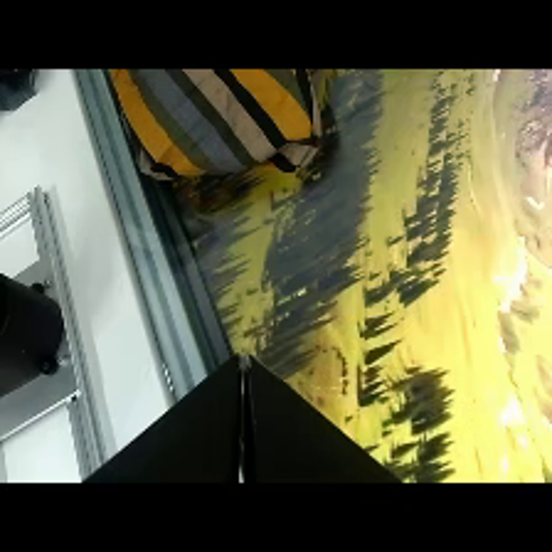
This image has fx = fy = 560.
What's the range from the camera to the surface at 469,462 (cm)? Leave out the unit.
39
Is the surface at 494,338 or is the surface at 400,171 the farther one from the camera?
surface at 400,171
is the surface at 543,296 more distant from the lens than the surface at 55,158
No.
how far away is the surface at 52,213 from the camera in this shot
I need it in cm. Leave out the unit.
73
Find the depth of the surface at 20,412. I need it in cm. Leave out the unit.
59
